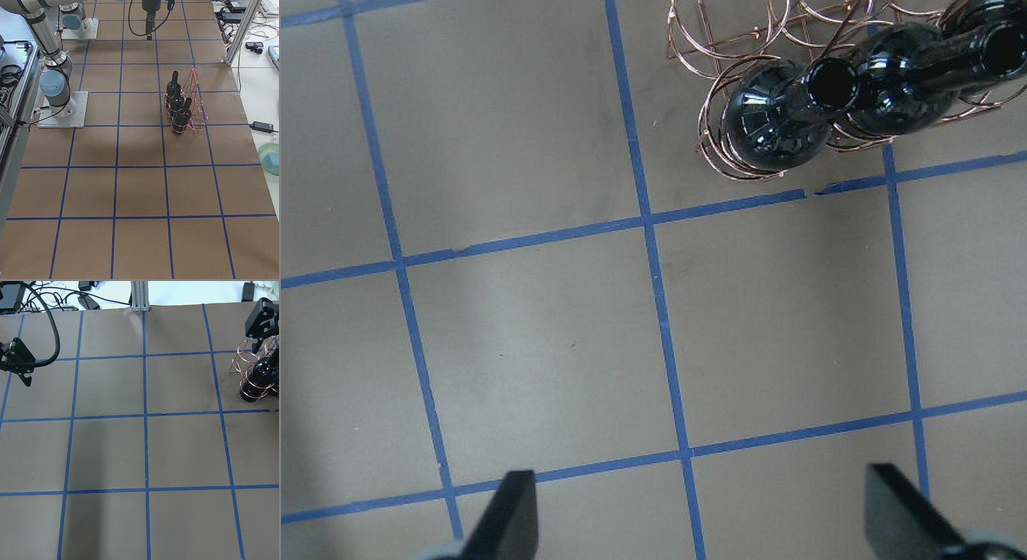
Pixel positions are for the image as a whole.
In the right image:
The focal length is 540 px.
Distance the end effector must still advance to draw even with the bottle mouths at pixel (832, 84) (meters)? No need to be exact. About 0.11 meters
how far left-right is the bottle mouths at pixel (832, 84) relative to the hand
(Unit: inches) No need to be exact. Right by 3 inches
